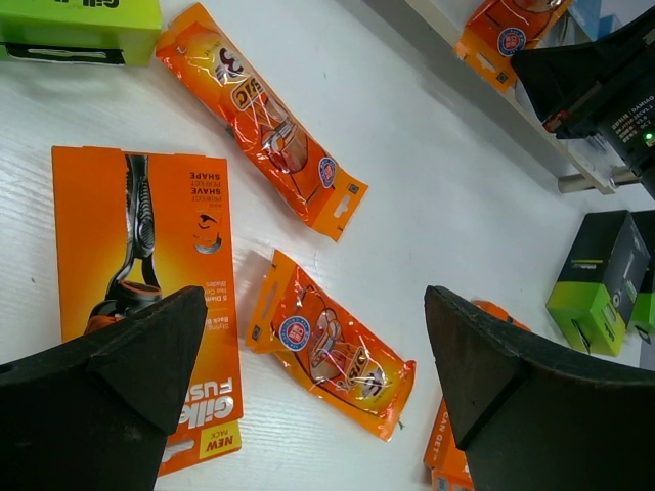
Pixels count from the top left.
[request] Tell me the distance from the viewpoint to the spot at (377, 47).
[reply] 37.7 cm
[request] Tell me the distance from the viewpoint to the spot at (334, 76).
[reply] 34.9 cm
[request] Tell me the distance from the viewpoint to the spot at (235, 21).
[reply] 30.0 cm
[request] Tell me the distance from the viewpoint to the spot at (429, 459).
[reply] 38.6 cm
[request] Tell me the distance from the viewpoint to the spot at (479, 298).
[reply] 44.7 cm
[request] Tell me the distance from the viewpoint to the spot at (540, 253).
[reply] 51.9 cm
